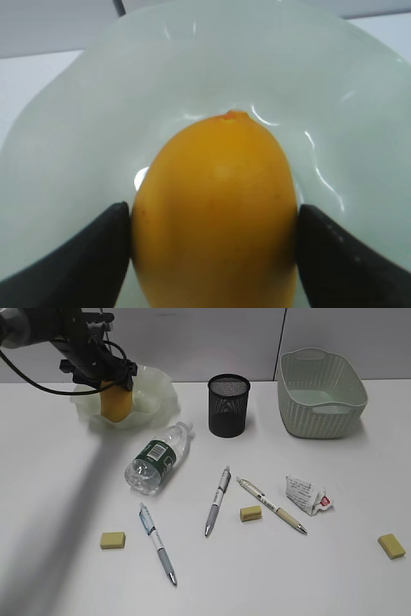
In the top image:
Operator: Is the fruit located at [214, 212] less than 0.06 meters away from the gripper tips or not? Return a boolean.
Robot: True
